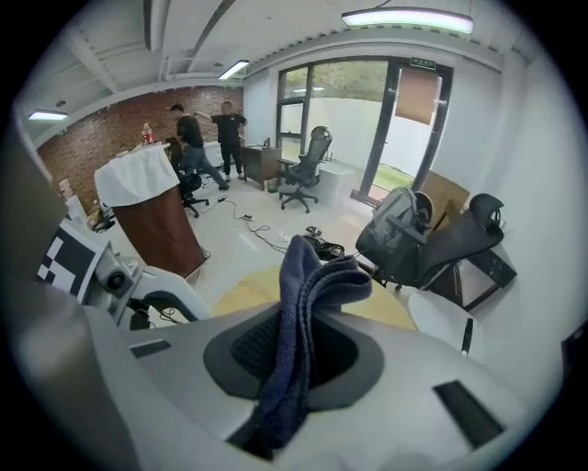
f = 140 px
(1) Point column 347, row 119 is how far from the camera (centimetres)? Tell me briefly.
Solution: In this image, the depth of point column 347, row 119 is roughly 191.7 cm.
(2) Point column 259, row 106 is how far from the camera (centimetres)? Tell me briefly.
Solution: In this image, the depth of point column 259, row 106 is roughly 270.8 cm.
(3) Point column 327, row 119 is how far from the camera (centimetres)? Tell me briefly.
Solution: In this image, the depth of point column 327, row 119 is roughly 215.3 cm.
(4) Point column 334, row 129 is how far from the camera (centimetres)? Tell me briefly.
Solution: In this image, the depth of point column 334, row 129 is roughly 216.6 cm.
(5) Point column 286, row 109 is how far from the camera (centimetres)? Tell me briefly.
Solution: In this image, the depth of point column 286, row 109 is roughly 260.2 cm.
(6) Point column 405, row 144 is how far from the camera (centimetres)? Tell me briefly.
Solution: In this image, the depth of point column 405, row 144 is roughly 152.7 cm.
